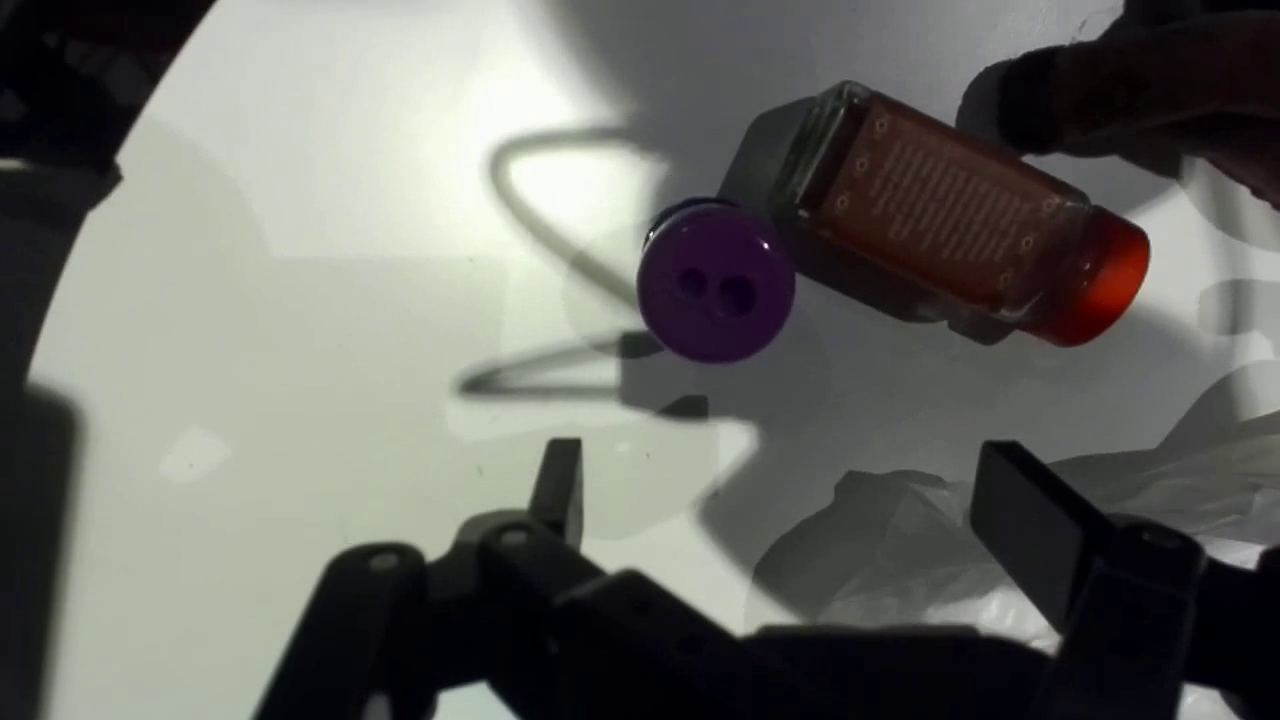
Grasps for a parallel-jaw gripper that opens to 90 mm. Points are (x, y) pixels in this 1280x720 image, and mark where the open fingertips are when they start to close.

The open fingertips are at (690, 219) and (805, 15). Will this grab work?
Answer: No

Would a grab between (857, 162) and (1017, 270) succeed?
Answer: No

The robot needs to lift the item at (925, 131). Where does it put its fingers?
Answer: [[888, 306], [993, 121]]

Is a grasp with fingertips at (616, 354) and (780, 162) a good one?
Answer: Yes

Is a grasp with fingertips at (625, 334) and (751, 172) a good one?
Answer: Yes

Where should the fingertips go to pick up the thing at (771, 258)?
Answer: [[614, 314], [809, 232]]

